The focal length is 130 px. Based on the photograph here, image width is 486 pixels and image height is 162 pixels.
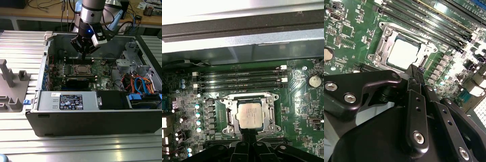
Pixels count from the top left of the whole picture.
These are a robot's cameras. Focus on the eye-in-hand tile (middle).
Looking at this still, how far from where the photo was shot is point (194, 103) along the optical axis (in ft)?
0.789

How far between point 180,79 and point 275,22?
210 millimetres

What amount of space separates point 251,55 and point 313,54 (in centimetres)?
9.9

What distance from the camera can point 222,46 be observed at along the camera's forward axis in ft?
0.292

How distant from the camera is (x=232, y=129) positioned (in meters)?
0.232

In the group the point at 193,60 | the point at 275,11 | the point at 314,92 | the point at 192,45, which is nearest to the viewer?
the point at 192,45

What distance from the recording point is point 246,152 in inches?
3.80

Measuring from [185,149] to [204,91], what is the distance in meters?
0.113

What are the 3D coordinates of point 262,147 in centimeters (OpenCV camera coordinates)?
(1.6, 5.4, 10.8)

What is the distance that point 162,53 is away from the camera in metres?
0.092

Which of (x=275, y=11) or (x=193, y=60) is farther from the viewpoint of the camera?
(x=275, y=11)

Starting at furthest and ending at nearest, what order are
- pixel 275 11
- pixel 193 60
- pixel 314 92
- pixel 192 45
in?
1. pixel 275 11
2. pixel 314 92
3. pixel 193 60
4. pixel 192 45

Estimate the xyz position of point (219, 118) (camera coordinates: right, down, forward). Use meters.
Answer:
(-0.043, 0.067, 0.238)

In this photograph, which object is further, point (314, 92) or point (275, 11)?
point (275, 11)

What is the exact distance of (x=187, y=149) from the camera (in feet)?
0.761

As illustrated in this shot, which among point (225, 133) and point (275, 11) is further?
point (275, 11)

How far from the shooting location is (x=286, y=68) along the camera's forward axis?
0.712ft

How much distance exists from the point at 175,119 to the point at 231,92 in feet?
0.380

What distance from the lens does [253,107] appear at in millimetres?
227

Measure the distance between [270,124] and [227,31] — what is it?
0.609 feet

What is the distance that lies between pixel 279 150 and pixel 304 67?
16.8cm

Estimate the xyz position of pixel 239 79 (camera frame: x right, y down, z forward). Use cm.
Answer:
(-0.6, -0.3, 23.5)

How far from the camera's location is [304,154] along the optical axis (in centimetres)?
9.7
